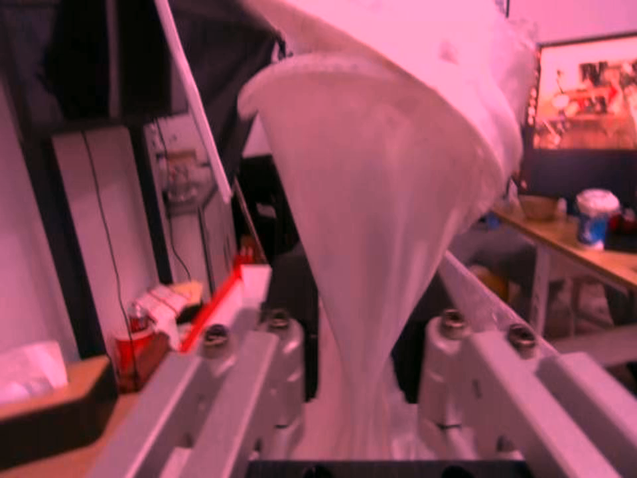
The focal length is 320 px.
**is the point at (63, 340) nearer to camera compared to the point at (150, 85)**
yes

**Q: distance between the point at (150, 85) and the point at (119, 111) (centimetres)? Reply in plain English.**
They're about 20.1 cm apart.

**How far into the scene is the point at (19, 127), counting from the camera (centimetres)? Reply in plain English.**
62.4 cm or so.

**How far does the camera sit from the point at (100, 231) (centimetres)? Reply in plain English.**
Somewhere near 90.6 cm.

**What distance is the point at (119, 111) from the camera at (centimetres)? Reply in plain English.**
The camera is 83.2 cm from the point at (119, 111).

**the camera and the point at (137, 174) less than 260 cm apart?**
yes

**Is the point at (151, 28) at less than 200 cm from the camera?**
yes

